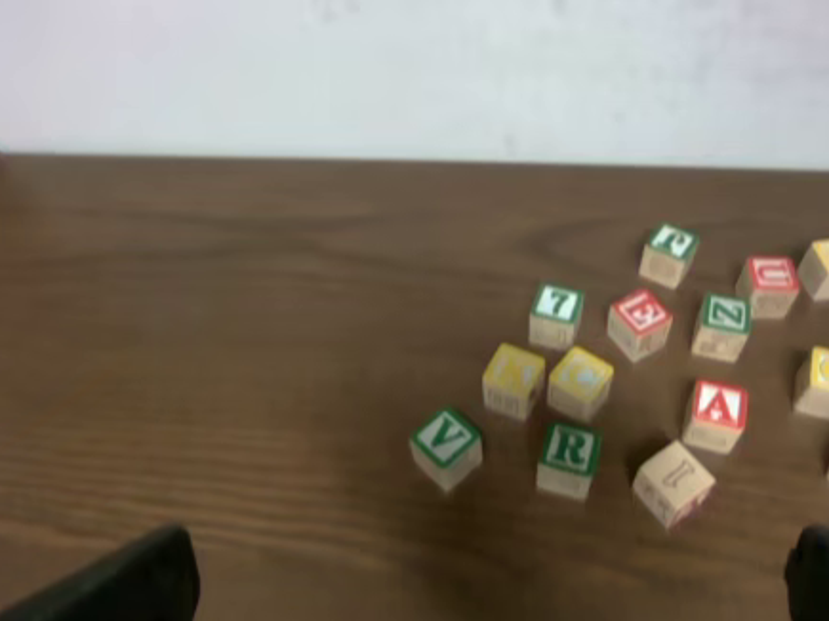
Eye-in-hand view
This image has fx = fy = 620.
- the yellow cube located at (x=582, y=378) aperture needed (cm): 3.6
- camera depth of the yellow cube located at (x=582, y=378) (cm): 36.9
